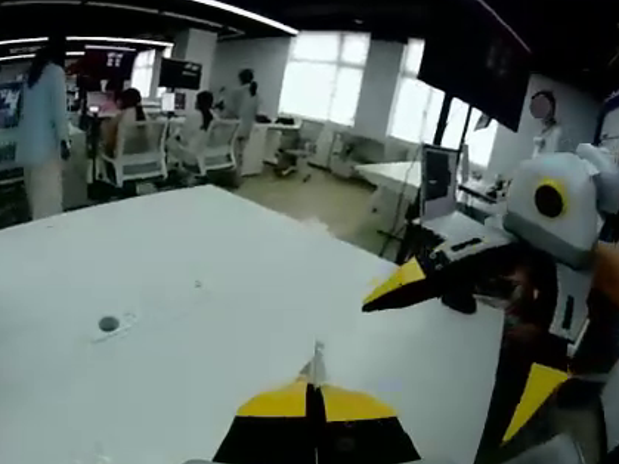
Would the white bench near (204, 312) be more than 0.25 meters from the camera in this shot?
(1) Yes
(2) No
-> (1)
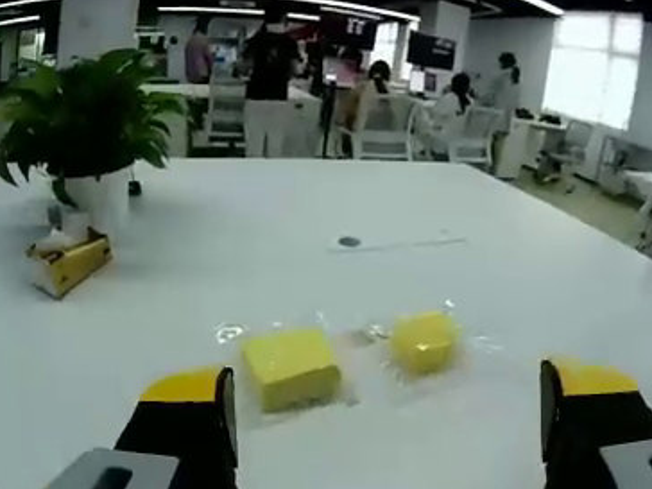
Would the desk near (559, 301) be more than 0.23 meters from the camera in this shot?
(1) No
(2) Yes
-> (2)
